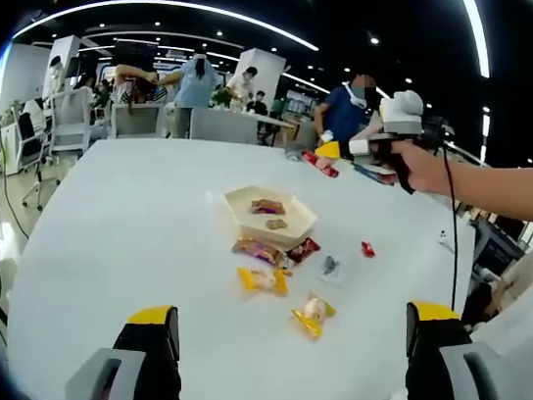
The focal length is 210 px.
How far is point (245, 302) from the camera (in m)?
0.265
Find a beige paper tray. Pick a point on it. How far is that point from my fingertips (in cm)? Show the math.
Where the fingertips would meet: pixel (284, 290), depth ≈ 12.4 cm
Beige paper tray: pixel (299, 218), depth ≈ 50.6 cm
Ahead = object depth − fingertip depth = 50.6 − 12.4 = 38.2 cm
Right of the fingertips ≈ 2.9 cm
Down from the fingertips ≈ -3.1 cm
Total distance = √(ahead² + right² + down²) = √(38.2² + 2.9² + (-3.1)²) = 38.4 cm
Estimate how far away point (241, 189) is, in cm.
49.7
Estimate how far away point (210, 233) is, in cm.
37.0
